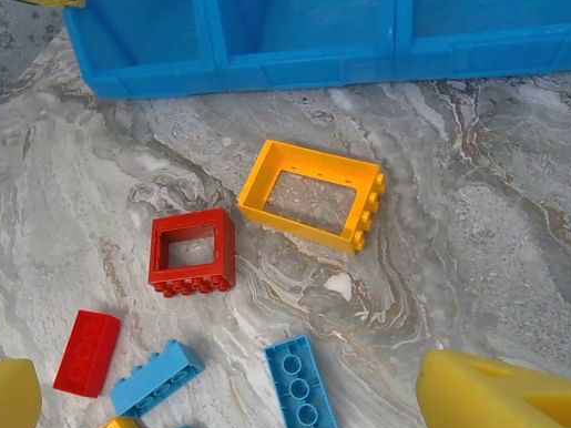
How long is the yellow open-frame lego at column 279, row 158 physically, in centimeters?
I'd say 10.2 centimeters.

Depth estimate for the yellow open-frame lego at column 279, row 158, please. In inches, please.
It's 14.9 inches away.

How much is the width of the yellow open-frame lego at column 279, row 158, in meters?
Around 0.070 meters across.

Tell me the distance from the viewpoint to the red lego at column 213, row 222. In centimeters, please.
About 35.0 centimeters.

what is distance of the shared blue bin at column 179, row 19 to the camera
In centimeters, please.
Approximately 51.9 centimeters.

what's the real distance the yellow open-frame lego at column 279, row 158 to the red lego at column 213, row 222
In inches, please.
I'd say 3.3 inches.

